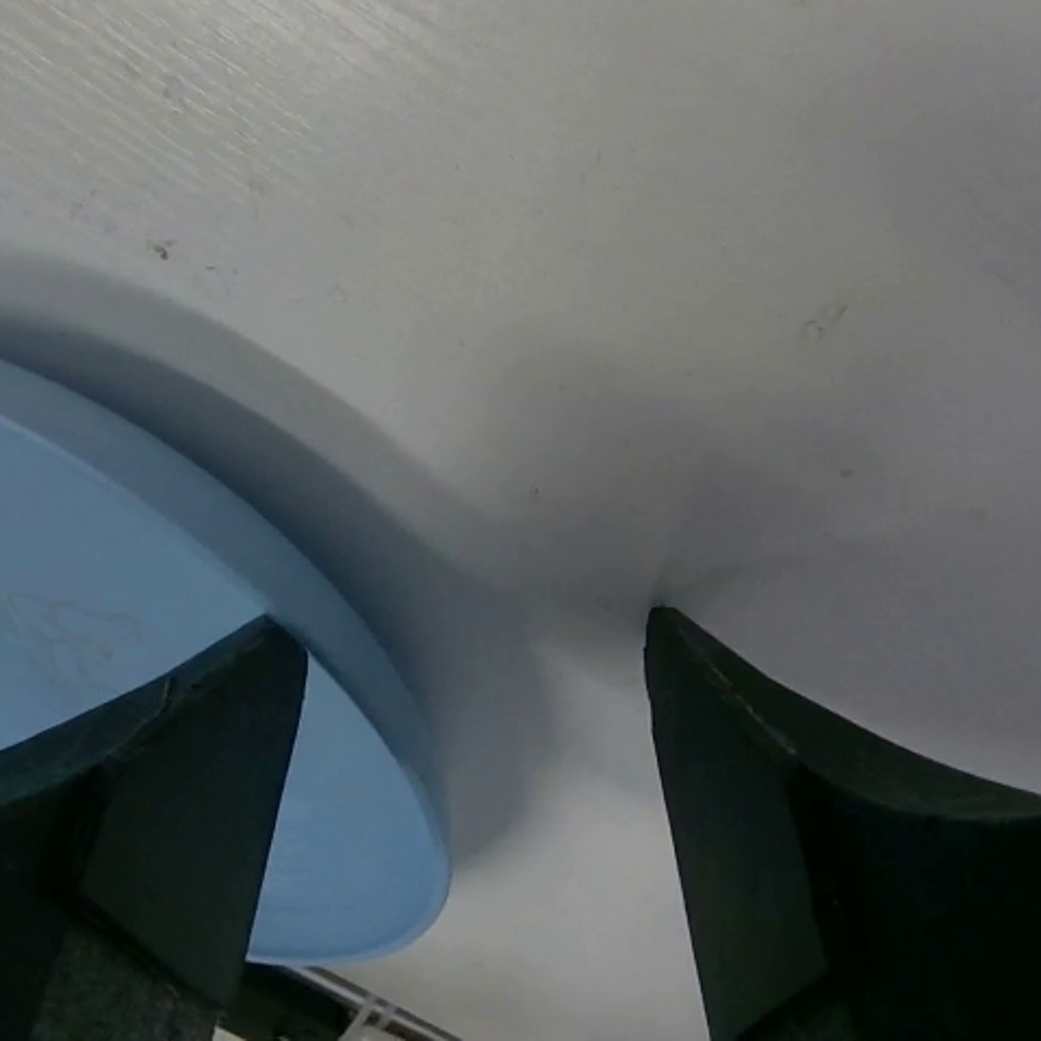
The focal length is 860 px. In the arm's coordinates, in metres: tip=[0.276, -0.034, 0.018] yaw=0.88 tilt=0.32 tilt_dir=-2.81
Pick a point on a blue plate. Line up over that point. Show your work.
Blue plate: at (9, 558)
Going straight down, the gripper lands at: (479, 601)
Error right in the image ≈ -0.104 m
Error up in the image ≈ -0.013 m (measured parallel to the ground, though from here the point appears above the landing spot)
Image right, in the arm's axes = (cos(yaw), sin(yaw)) = (cos(0.88), sin(0.88)) = (0.637, 0.771)
Image up, in the arm's axes = (-sin(yaw), cos(yaw)) = (-0.771, 0.637)
Move = error right × image right + error up × image up = -0.104 × (0.637, 0.771) + (-0.013) × (-0.771, 0.637) = (-0.056, -0.088) m
Goal = tip + move = (0.276, -0.034) + (-0.056, -0.088) = (0.220, -0.122) m
Length of the move = √((-0.056)² + (-0.088)²) = 0.104 m
Lined up already (within 0.02 m)? 0.104 ≥ 0.02, so no
